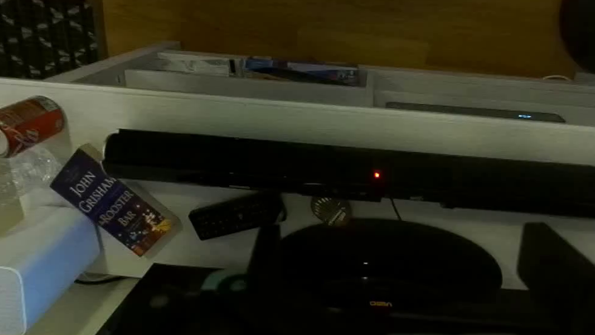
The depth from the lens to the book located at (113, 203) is 737 millimetres.
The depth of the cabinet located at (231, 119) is 686 millimetres.
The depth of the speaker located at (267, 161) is 628 millimetres.
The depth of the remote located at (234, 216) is 740 millimetres.
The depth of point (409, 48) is 1186 millimetres.
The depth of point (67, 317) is 813 millimetres.
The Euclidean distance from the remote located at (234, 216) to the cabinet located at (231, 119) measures 163 millimetres.
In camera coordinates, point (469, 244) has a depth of 692 millimetres.
